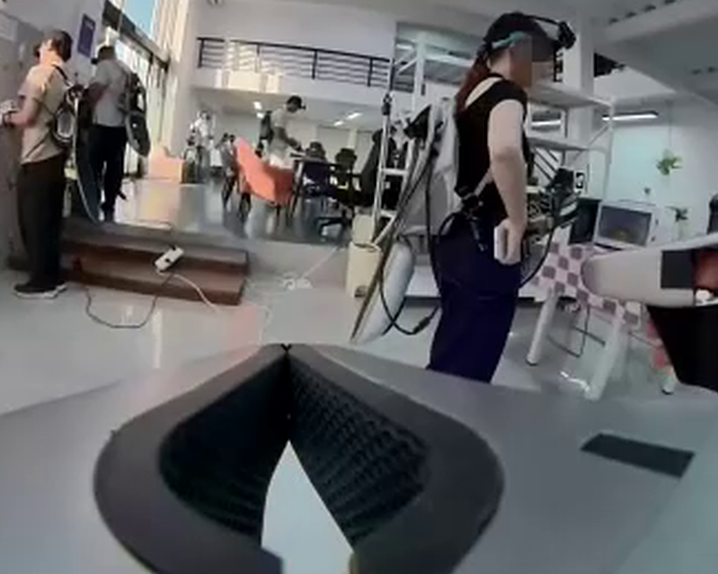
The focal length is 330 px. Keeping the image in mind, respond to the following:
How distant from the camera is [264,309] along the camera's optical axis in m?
2.23

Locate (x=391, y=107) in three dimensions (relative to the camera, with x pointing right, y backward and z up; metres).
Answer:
(0.317, -2.511, 1.457)

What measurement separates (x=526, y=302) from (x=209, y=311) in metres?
2.71

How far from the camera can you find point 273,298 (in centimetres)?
240.2

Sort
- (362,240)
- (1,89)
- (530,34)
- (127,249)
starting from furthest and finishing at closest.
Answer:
(362,240), (127,249), (1,89), (530,34)

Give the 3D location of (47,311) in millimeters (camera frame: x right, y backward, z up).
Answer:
(-1750, -1461, -265)

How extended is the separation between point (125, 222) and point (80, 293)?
0.96 meters

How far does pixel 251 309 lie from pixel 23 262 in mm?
1752

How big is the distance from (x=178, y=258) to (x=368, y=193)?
191.6 cm

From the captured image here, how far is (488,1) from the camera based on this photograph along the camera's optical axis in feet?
7.62

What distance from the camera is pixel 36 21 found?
141.3 centimetres

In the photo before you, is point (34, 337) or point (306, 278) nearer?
point (34, 337)

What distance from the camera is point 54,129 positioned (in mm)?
1234

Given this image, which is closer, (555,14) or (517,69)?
(517,69)

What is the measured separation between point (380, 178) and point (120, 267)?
2162mm

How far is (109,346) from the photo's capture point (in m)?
1.43

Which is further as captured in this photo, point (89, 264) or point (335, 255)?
point (335, 255)

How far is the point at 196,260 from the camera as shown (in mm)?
2310

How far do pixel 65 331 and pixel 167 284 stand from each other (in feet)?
2.42

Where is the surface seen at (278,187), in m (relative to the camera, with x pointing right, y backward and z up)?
(-0.838, -3.308, 1.030)

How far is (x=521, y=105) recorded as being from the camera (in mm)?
809

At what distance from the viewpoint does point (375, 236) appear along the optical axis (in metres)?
2.81

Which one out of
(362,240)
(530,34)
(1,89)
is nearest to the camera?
(530,34)
